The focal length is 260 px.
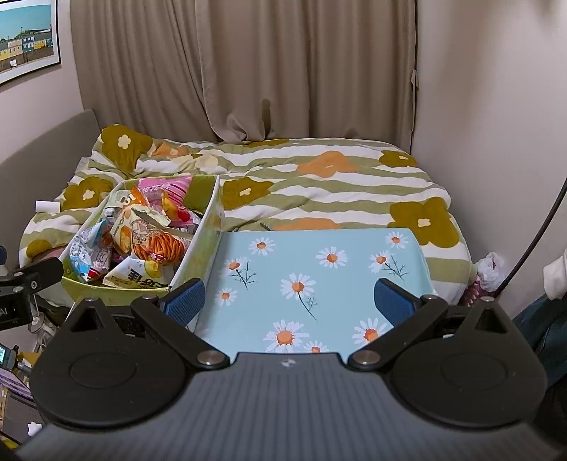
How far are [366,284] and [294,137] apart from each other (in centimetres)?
125.8

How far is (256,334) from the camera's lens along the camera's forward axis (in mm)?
373

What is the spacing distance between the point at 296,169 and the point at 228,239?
696 mm

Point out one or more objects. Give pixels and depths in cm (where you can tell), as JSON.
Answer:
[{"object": "small white roll", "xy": [47, 206]}, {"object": "bench", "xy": [319, 255], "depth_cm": 50.8}, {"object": "box", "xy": [209, 227], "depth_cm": 43.5}]

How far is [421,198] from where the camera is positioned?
93.3cm

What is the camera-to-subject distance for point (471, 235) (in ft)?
3.093

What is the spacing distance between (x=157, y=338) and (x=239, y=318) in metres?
0.353

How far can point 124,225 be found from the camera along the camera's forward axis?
1.133 feet

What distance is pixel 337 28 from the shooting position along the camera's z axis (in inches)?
45.93

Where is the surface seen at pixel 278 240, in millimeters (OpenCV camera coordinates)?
(-20, 46, 547)

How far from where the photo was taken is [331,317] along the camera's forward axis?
0.397 m

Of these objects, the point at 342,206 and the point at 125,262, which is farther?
the point at 342,206

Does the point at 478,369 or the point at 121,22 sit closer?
the point at 478,369

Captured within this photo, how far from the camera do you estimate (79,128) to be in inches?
46.85

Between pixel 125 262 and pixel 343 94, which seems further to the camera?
pixel 343 94

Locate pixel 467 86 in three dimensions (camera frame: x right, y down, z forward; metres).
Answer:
(0.770, -0.563, 0.838)

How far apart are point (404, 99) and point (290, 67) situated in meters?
0.688

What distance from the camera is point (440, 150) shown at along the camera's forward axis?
3.809ft
